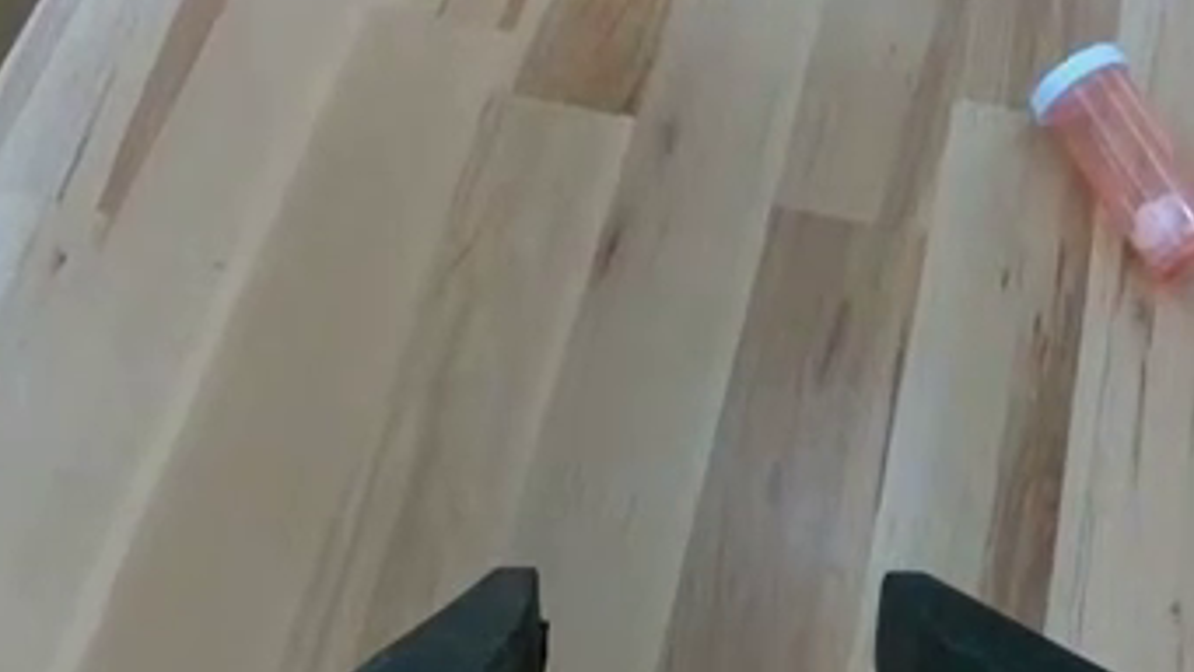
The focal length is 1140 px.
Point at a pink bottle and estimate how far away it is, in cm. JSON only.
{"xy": [1167, 215], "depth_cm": 29.7}
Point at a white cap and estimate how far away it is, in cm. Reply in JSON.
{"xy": [1097, 54], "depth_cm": 30.1}
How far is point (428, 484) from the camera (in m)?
0.284
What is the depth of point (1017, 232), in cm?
30.9
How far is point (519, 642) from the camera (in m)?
0.088
